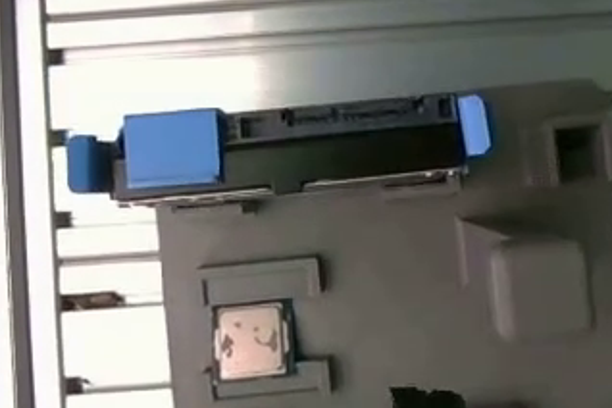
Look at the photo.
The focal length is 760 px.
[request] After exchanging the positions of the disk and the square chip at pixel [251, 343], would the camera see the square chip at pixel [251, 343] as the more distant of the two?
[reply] no
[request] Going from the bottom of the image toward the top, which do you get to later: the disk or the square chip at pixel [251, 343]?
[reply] the disk
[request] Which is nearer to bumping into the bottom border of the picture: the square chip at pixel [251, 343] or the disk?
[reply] the square chip
